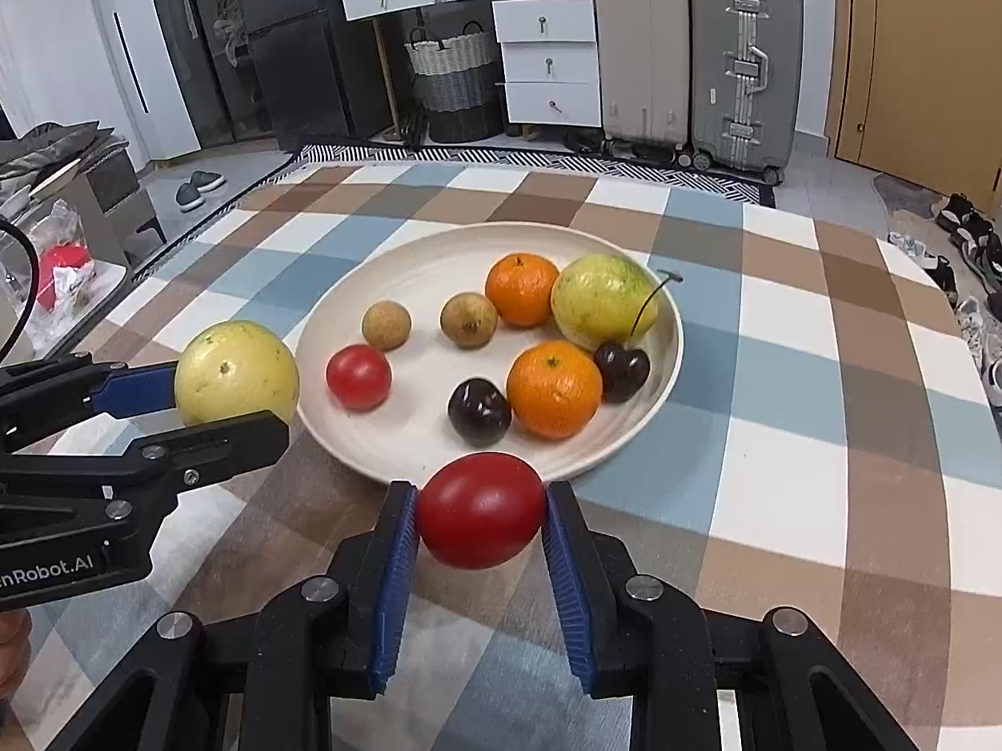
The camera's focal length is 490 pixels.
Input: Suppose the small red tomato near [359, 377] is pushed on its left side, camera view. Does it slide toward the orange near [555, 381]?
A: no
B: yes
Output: B
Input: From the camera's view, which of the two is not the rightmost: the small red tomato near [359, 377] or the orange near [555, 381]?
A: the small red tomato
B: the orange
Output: A
